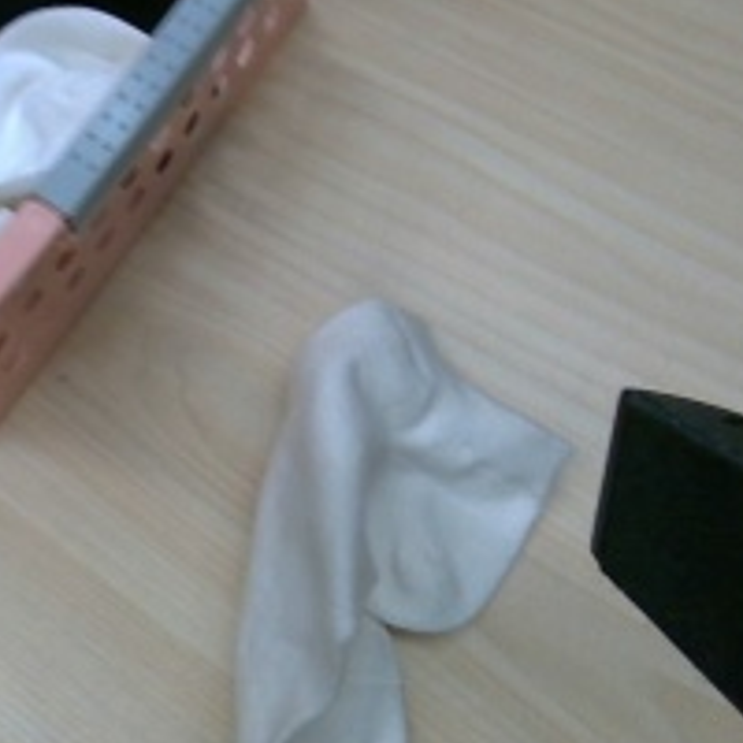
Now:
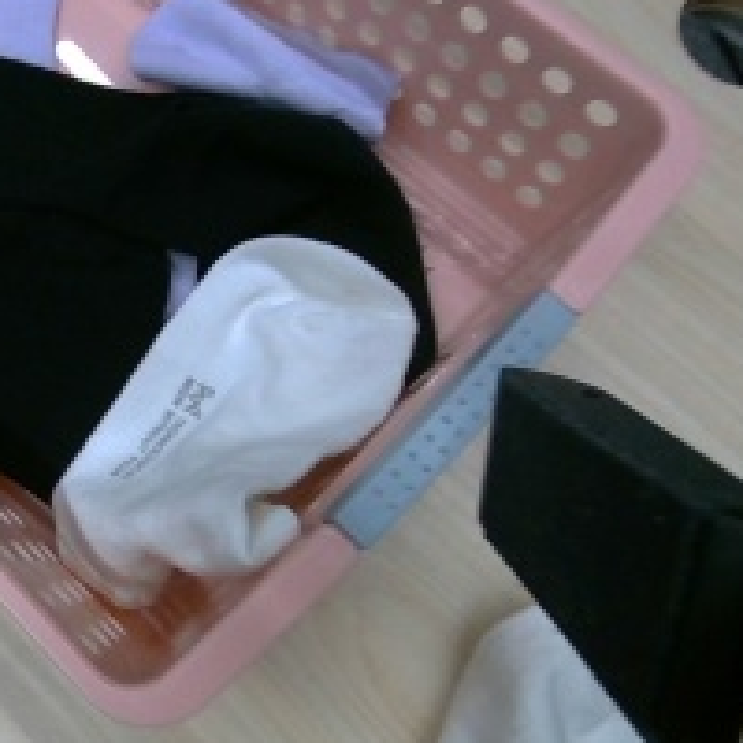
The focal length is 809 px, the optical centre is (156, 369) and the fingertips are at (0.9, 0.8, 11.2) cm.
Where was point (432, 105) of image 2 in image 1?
out of view
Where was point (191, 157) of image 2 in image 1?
out of view
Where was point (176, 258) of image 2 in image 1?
out of view
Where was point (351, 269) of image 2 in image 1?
[105, 30]
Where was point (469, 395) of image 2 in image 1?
[160, 50]
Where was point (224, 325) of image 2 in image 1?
out of view
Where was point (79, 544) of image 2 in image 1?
out of view
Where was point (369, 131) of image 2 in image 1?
out of view
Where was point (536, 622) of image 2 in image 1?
[341, 320]
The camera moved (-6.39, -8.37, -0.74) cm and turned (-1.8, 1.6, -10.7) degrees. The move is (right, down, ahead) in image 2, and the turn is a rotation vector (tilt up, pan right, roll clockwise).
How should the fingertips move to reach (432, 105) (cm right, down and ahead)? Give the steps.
In image 1: out of view, so can't triangulate
Depth by eye ≈ 27.1 cm
Right of the camera = (x - centre x) · depth / focal length = (432 - 156) · 27.1 / 809 = 9.2 cm
Down from the camera = (y - centre y) · depth / focal length = (105 - 369) · 27.1 / 809 = -8.8 cm
Offset = (right, down, depth) - fingertips = (9.2, -8.8, 27.1) - (0.9, 0.8, 11.2) = (8.3, -9.6, 15.9) cm
Would closing now pinch that exact spot? no
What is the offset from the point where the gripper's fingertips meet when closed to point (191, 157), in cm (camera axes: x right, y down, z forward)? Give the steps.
In image 1: out of view, so can't triangulate
Depth by eye ≈ 26.9 cm
Right of the camera = (x - centre x) · depth / focal length = (191 - 156) · 26.9 / 809 = 1.2 cm
Down from the camera = (y - centre y) · depth / focal length = (157 - 369) · 26.9 / 809 = -7.0 cm
Offset = (right, down, depth) - fingertips = (1.2, -7.0, 26.9) - (0.9, 0.8, 11.2) = (0.3, -7.8, 15.7) cm
Would closing now pinch that exact spot? no
